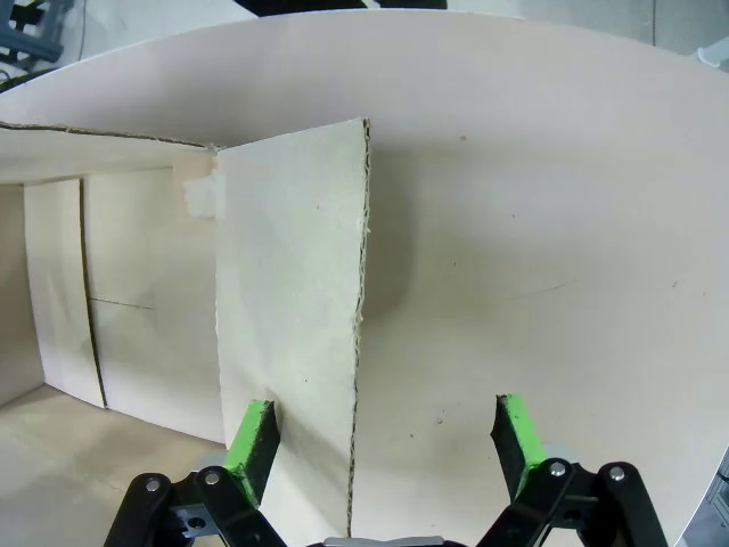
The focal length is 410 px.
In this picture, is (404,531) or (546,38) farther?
(404,531)

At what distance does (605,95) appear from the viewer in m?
0.230

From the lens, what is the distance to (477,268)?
0.272 metres

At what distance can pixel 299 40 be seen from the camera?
10.42 inches

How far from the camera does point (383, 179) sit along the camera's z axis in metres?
0.273

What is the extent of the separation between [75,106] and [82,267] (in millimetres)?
166

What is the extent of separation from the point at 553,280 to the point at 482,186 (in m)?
0.081

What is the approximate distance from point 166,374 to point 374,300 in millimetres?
209

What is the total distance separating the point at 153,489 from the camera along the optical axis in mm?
88

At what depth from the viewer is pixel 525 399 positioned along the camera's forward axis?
0.930 feet

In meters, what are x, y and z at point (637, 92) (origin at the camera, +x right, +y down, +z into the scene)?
(0.194, -0.136, 0.223)

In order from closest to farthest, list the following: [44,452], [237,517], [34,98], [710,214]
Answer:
[237,517] < [710,214] < [44,452] < [34,98]

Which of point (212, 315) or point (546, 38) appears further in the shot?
point (212, 315)

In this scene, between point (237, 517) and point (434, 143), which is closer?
point (237, 517)

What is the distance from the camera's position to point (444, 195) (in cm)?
26.7

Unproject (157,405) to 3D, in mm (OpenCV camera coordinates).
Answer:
(-201, 117, 353)

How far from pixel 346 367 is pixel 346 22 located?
250 mm

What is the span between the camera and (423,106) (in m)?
0.258

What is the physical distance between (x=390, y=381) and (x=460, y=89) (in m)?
0.215

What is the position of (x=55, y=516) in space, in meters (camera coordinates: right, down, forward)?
(-0.236, 0.177, 0.211)

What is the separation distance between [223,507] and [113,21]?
1.794 metres

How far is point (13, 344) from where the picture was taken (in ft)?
1.131

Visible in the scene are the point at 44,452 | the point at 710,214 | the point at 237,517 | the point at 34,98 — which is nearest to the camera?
the point at 237,517
